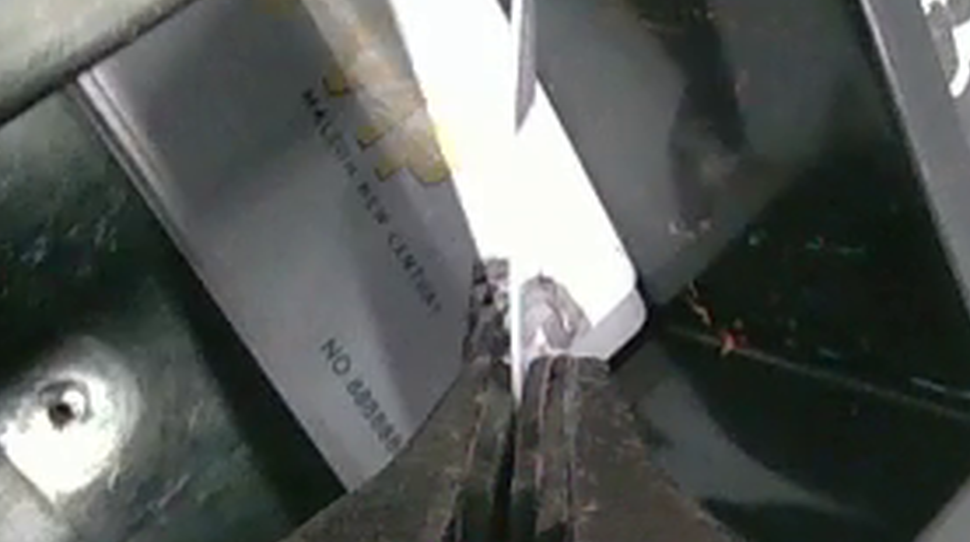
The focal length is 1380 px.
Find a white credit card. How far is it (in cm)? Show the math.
Pixel: (309, 124)
Edge pixels: (198, 268), (509, 107)
Apparent span = √((509 - 198)² + (268 - 107)²) = 350 px
Actual span ≈ 4.9 cm
Distance = focal length · actual span / apparent span = 1380 · 4.9 / 350 = 19.3 cm
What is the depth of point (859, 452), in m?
0.183
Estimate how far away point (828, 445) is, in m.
0.187
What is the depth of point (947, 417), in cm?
18.1
